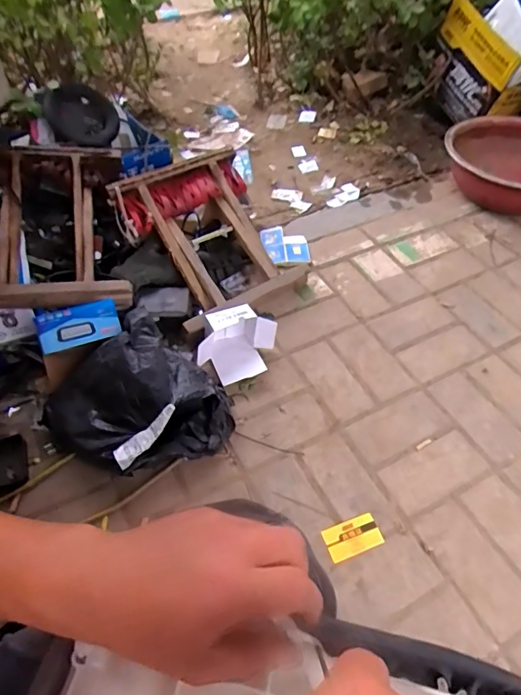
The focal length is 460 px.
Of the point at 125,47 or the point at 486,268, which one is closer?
the point at 486,268

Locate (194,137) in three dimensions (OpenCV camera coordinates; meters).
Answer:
(-0.237, -0.759, 1.672)

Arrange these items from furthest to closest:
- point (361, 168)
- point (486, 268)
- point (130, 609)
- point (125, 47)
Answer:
1. point (125, 47)
2. point (361, 168)
3. point (486, 268)
4. point (130, 609)

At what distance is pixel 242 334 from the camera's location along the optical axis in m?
1.009

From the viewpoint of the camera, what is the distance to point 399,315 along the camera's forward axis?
3.447ft

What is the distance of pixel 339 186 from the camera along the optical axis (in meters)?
1.427

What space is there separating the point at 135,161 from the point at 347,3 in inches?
35.77

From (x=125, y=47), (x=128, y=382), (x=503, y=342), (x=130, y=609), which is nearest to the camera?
(x=130, y=609)

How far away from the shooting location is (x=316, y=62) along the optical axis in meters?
1.598

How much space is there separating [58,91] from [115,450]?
974mm

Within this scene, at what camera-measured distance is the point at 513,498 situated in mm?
774

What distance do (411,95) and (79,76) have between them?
108.5cm

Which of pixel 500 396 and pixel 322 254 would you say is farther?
pixel 322 254

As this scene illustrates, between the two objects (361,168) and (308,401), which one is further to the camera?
(361,168)

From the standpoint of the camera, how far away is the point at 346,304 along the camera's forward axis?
106.7 centimetres

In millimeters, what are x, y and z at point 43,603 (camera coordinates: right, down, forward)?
(-114, 135, 244)

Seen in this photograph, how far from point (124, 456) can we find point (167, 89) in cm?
183.8

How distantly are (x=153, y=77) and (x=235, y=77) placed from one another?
0.356 m

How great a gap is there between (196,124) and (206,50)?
82.5 cm

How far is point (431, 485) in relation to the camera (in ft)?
2.607

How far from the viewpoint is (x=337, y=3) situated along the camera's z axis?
1.457m

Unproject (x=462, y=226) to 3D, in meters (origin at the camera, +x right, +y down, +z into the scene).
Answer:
(0.539, -0.323, 1.239)

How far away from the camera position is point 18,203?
3.281ft
